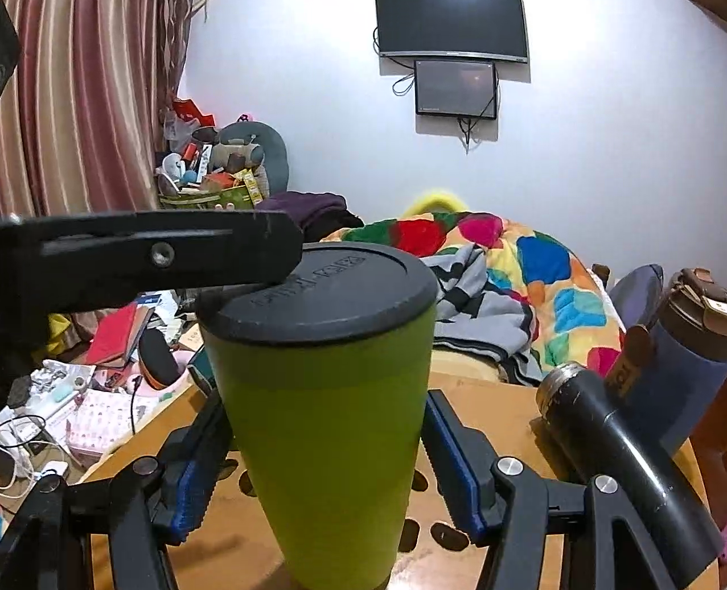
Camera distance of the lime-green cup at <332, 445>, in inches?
~3.1 in
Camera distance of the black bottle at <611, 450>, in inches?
~6.9 in
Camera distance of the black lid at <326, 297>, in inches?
~3.2 in
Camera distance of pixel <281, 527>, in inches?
~4.1 in
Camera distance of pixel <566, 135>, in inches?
~55.7 in
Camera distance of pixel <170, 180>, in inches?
~69.7 in
